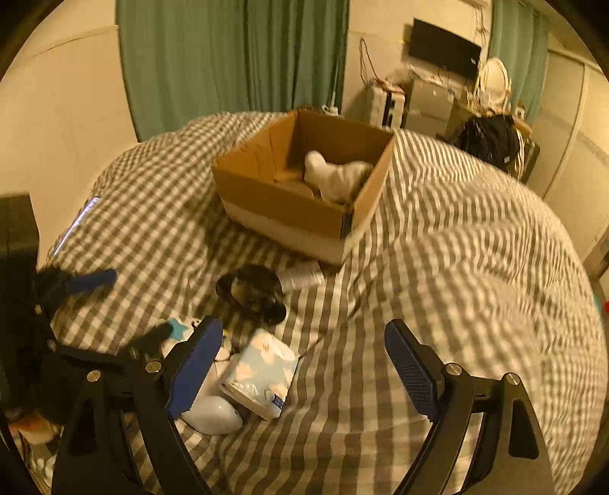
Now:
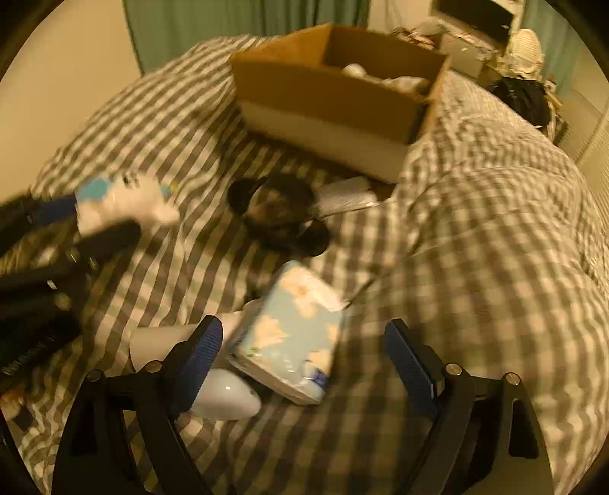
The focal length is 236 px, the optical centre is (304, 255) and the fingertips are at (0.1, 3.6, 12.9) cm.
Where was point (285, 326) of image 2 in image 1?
[254, 368]
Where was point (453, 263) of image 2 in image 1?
[372, 326]
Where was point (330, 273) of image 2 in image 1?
[289, 335]
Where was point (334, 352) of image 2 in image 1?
[288, 386]
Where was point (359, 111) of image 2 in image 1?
[305, 218]
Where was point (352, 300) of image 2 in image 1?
[305, 353]
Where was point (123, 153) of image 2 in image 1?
[134, 240]
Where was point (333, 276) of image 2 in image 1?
[292, 337]
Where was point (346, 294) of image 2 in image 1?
[300, 349]
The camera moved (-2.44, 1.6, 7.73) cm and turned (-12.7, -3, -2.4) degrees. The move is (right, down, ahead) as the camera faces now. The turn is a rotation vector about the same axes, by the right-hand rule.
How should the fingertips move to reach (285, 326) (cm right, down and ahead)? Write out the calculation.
Match in image 1: (254, 368)
Lens distortion: too large to triangulate
Depth ≈ 11.2 cm
Right of the camera = (x - centre x) · depth / focal length = (285 - 304) · 11.2 / 236 = -0.9 cm
Down from the camera = (y - centre y) · depth / focal length = (326 - 255) · 11.2 / 236 = 3.4 cm
Offset = (right, down, depth) - fingertips = (-0.9, 3.4, 11.2) - (0.1, 3.6, 12.9) = (-1.0, -0.2, -1.7) cm
Is that point where the fingertips would close? yes
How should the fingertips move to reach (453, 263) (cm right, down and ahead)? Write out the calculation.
Match in image 1: (372, 326)
Lens distortion: too large to triangulate
Depth ≈ 12.5 cm
Right of the camera ≈ 9.3 cm
Down from the camera ≈ 0.5 cm
Offset = (right, down, depth) - fingertips = (9.3, 0.5, 12.5) - (0.1, 3.6, 12.9) = (9.2, -3.1, -0.4) cm
Is that point where the fingertips would close? no
